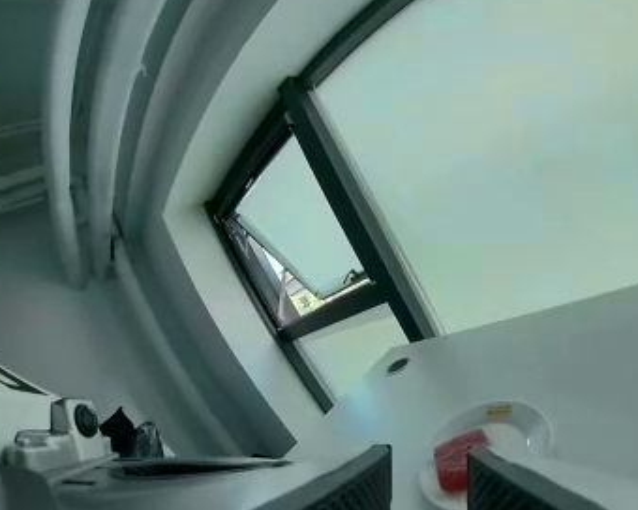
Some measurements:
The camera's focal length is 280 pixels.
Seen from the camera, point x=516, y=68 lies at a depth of 606 mm.
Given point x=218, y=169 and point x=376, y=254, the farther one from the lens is point x=218, y=169.
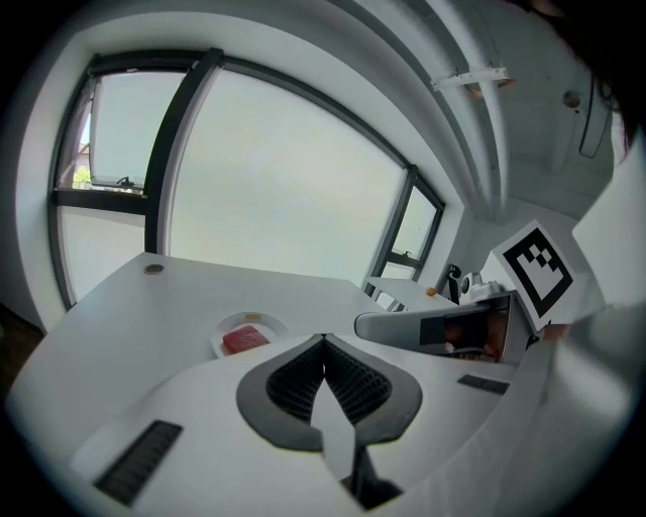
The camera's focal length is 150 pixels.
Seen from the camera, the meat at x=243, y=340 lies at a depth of 234 mm.
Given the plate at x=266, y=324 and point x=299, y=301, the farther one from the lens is point x=299, y=301.
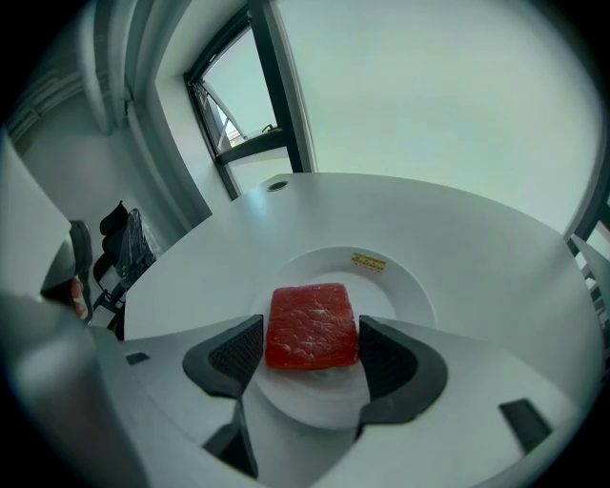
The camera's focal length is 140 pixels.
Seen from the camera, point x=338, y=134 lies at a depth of 585 mm.
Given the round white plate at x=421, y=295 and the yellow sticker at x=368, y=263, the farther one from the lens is the yellow sticker.
